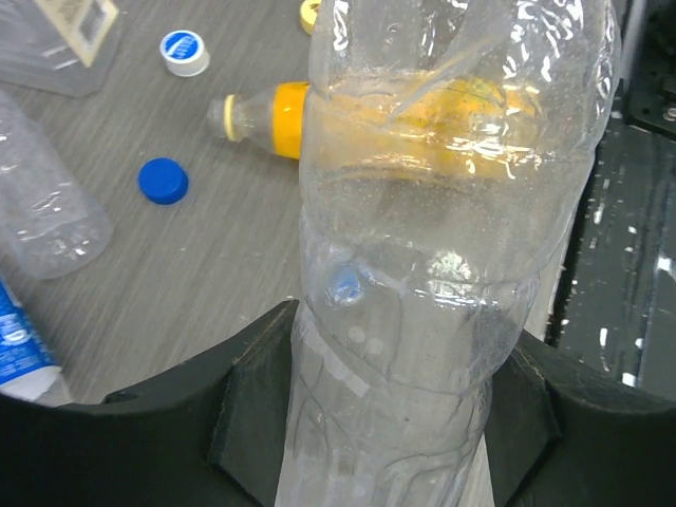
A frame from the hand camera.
<question>A helper must lay a rope straight from the camera to one object. Which requires the shortest rope, the white cap located at column 185, row 53 or the squarish bottle located at column 458, row 105?</question>
<answer>The squarish bottle.</answer>
<question>If the arms must not cross, with one working from the image's left and the other from its right, which object goes to the left arm, the white cap located at column 185, row 53 or the squarish bottle located at column 458, row 105?</question>
<answer>The white cap.</answer>
<question>Scanning the image left to right, which of the white cap located at column 185, row 53 or the squarish bottle located at column 458, row 105 would the arm reach last?</question>
<answer>The squarish bottle.</answer>
